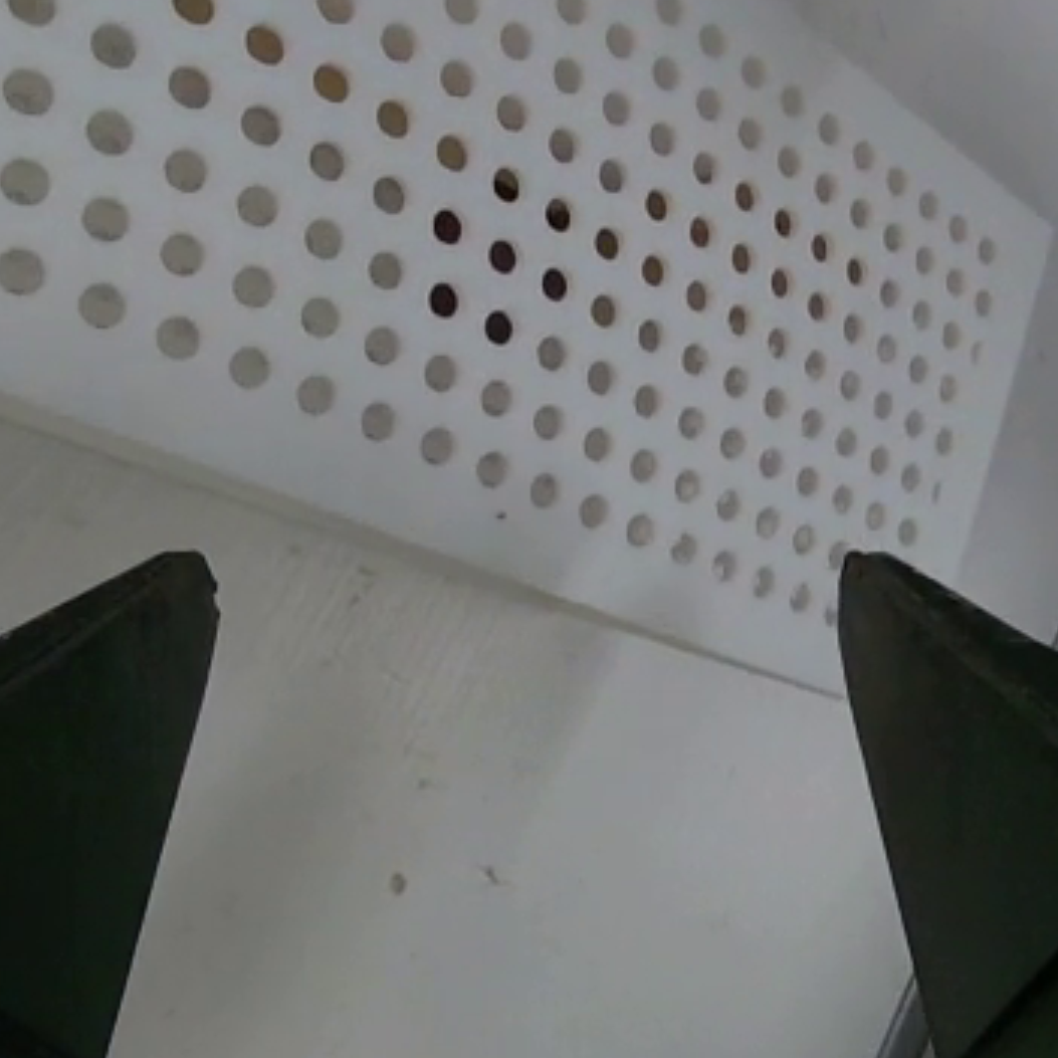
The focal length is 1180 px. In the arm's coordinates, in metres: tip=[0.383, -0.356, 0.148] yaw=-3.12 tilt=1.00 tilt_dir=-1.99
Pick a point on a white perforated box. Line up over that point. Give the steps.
White perforated box: pixel (236, 103)
Where the gripper would land: (490, 573)
Offset right in the picture ~ -0.034 m
Offset up in the picture ~ 0.056 m
Picture right, in the arm's axes = (cos(yaw), sin(yaw)) = (cos(-3.12), sin(-3.12)) = (-1.000, -0.022)
Picture up, in the arm's axes = (-sin(yaw), cos(yaw)) = (0.022, -1.000)
Move = offset right * picture right + offset up * picture up = -0.034 * (-1.000, -0.022) + 0.056 * (0.022, -1.000) = (0.035, -0.055) m
New position = tip + move = (0.383, -0.356) + (0.035, -0.055) = (0.418, -0.411) m
Length of the move = sqrt(0.035**2 + (-0.055)**2) = 0.065 m
Lined up already (within 0.02 m)? 0.065 >= 0.02, so no
